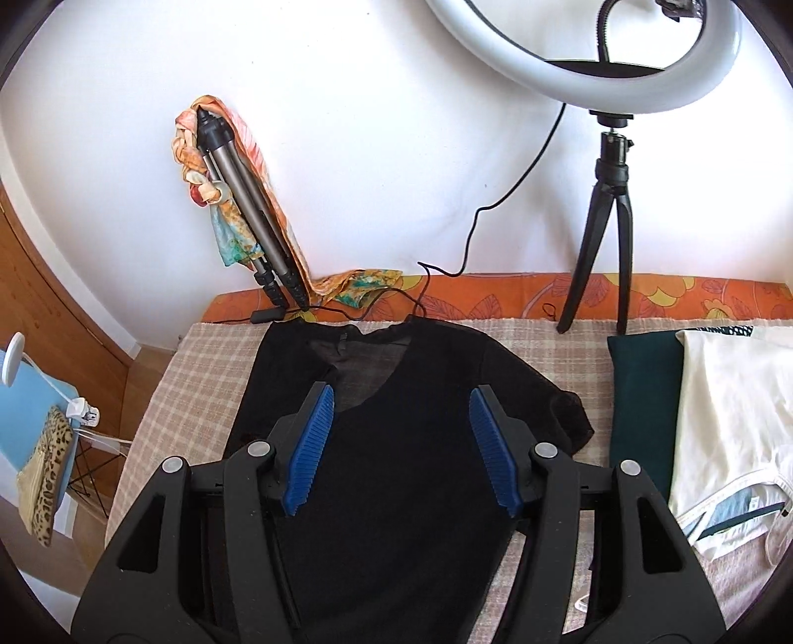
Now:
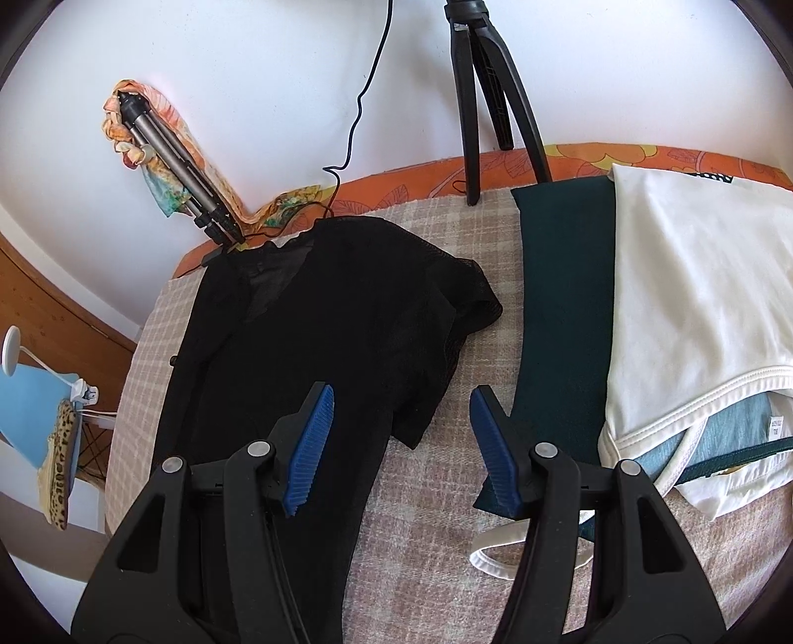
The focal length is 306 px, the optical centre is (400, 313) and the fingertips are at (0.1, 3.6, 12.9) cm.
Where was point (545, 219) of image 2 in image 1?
[634, 368]
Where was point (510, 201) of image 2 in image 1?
[593, 335]
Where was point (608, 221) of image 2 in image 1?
[676, 377]
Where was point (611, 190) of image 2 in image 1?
[681, 353]
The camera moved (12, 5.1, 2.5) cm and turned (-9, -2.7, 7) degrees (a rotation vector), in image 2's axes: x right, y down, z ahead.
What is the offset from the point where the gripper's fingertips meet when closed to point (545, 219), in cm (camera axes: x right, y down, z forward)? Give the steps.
Same point in image 1: (634, 368)
Lens distortion: too large to triangulate
Estimated depth ≈ 17.0 cm
Right of the camera ≈ 9.1 cm
Down from the camera ≈ -5.9 cm
From the fingertips = (right, down, depth) − fingertips = (9.1, -5.9, 17.0) − (0.1, 3.6, 12.9) = (9.0, -9.5, 4.1) cm
Would closing now pinch that exact spot? no
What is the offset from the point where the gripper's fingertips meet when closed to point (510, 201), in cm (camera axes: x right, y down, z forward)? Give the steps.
Same point in image 1: (593, 335)
Lens distortion: too large to triangulate
Estimated depth ≈ 23.8 cm
Right of the camera ≈ 9.5 cm
Down from the camera ≈ -9.5 cm
From the fingertips = (right, down, depth) − fingertips = (9.5, -9.5, 23.8) − (0.1, 3.6, 12.9) = (9.4, -13.1, 10.9) cm
Would closing now pinch that exact spot? no
